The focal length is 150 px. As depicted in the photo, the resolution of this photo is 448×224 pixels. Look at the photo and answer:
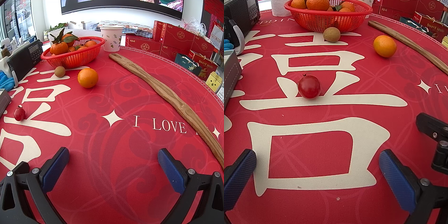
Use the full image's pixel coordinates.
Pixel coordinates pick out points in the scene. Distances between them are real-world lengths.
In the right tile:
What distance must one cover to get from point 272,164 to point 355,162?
6.8cm

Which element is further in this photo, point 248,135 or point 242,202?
point 248,135

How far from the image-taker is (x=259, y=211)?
80 millimetres

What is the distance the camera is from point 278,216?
0.082 metres

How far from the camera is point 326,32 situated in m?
0.203

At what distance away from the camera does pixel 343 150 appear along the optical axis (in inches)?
4.70

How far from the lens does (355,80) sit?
0.169 metres

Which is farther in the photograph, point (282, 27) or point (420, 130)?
point (282, 27)

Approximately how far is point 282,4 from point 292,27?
101mm

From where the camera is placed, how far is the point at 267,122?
4.96 inches

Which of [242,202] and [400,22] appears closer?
[242,202]

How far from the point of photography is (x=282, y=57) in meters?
0.185

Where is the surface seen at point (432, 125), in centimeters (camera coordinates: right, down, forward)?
(9.0, 1.3, 11.3)

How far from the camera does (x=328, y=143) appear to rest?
4.79 inches

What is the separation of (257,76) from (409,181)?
0.186 metres

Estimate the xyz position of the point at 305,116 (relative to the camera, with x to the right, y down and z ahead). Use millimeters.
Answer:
(-28, 5, 134)

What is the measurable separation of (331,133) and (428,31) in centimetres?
136.0
